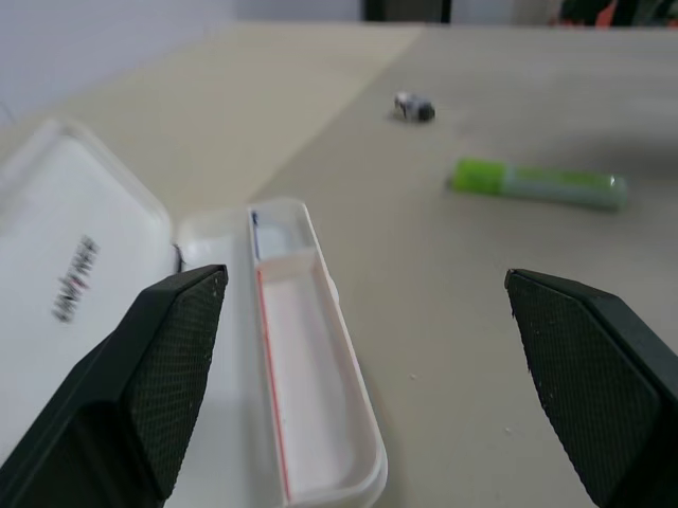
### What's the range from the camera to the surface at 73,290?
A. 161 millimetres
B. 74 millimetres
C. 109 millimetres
A.

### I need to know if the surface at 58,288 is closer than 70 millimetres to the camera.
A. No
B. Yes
A.

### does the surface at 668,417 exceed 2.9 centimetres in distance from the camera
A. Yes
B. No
A.

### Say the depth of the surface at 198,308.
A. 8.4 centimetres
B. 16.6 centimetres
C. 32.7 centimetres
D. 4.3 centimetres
A.

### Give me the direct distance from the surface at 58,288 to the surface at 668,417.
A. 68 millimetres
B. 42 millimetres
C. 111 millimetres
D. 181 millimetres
D.

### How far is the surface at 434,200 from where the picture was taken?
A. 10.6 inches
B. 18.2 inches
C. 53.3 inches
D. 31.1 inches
A.

